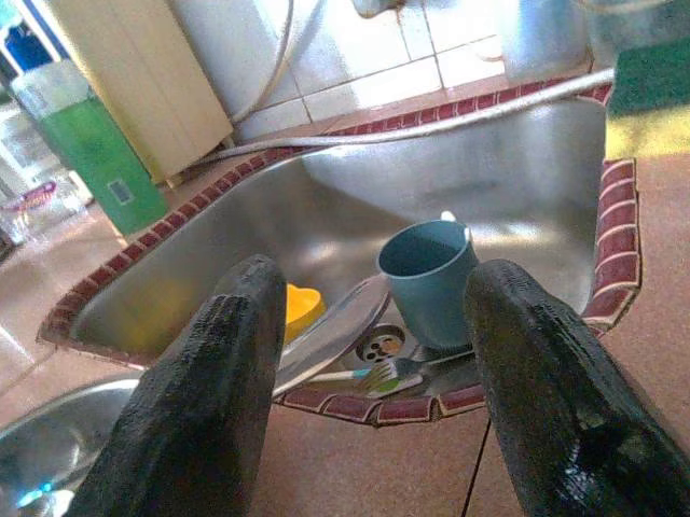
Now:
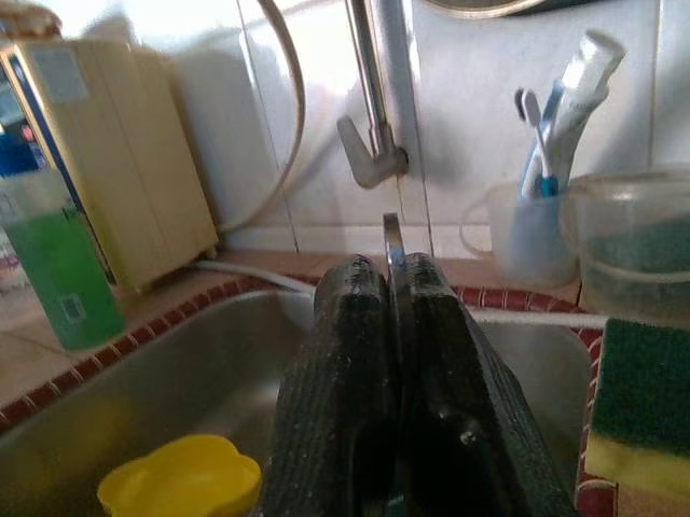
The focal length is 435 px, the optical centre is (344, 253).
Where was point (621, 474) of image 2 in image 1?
[637, 147]
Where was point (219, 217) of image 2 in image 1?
[230, 110]
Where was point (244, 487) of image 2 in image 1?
[309, 307]
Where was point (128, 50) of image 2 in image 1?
out of view
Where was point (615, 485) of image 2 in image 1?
[632, 160]
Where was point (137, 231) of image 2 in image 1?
[158, 122]
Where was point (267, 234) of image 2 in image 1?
[280, 112]
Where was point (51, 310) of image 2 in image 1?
[102, 198]
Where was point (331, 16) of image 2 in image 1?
out of view
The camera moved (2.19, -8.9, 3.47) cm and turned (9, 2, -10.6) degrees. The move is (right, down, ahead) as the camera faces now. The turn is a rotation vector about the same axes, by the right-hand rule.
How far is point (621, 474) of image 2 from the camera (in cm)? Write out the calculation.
Match in image 1: (637, 147)
Lens distortion: small
With the camera's turn undone = (637, 147) rotated by (-9, -2, 10.6) degrees = (619, 270)
Parallax in y = 270 - 474 = -204 px
Pixels from centre = 270 - 253 = 17 px
Depth = (focal length × move down - pixels from centre × move ahead) / parallax = (435 × (-8.9) - 17 × 3.47) / (-204) = (-3871.5 - 58.99) / (-204) = -3930.49 / (-204) = 19.3 cm
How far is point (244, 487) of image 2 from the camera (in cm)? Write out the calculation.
Match in image 1: (309, 307)
Lens distortion: small
With the camera's turn undone = (309, 307) rotated by (-9, -2, 10.6) degrees = (276, 369)
Parallax in y = 369 - 487 = -118 px
Pixels from centre = 369 - 253 = 116 px
Depth = (focal length × move down - pixels from centre × move ahead) / parallax = (435 × (-8.9) - 116 × 3.47) / (-118) = (-3871.5 - 402.52) / (-118) = -4274.02 / (-118) = 36.2 cm
